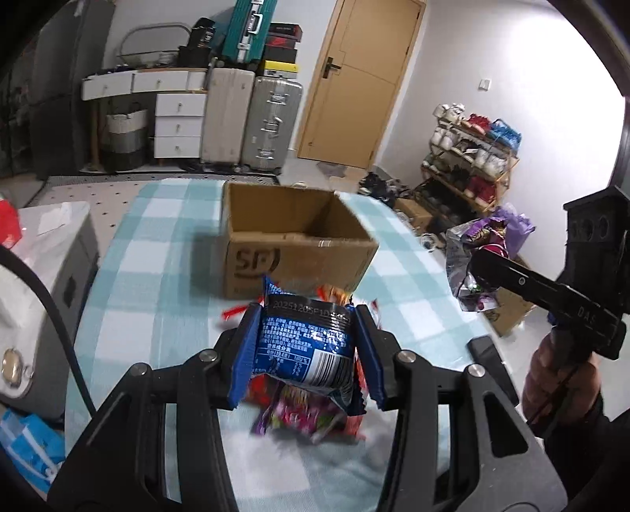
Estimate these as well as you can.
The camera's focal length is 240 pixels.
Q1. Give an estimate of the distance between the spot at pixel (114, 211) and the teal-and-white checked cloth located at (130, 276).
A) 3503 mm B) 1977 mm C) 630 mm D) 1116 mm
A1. D

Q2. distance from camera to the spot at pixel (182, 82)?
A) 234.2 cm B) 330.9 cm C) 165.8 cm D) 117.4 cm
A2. D

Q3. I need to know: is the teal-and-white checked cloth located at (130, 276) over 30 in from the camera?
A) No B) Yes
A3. A

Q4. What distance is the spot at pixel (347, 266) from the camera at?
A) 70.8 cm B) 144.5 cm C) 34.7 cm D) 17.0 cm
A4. C

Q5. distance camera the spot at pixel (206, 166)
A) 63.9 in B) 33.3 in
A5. A

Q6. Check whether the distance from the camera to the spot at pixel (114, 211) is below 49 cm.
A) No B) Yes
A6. A

